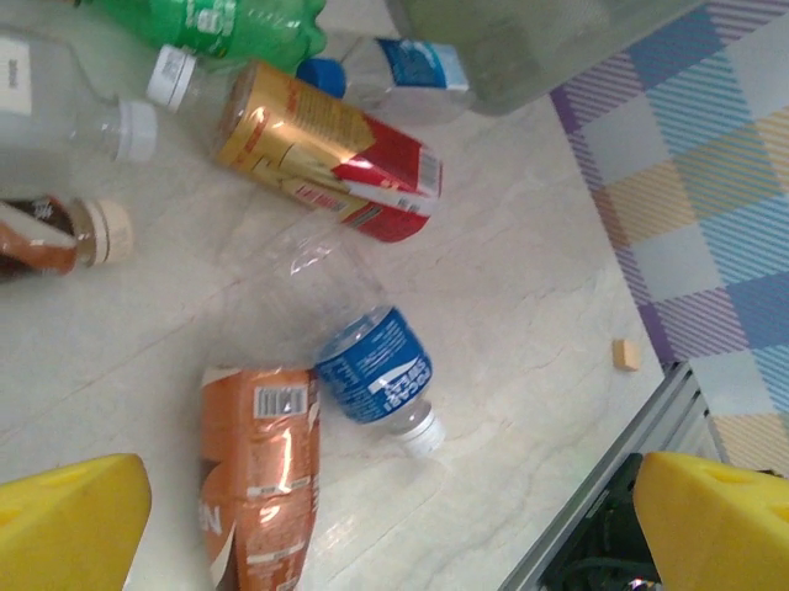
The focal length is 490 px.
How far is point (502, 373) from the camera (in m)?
0.421
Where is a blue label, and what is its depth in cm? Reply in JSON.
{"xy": [385, 369], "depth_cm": 27.0}
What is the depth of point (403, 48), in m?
0.357
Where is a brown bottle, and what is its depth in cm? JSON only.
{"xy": [51, 237], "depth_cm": 20.8}
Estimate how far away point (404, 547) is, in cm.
32.0
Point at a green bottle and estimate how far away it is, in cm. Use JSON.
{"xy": [275, 31], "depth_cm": 30.1}
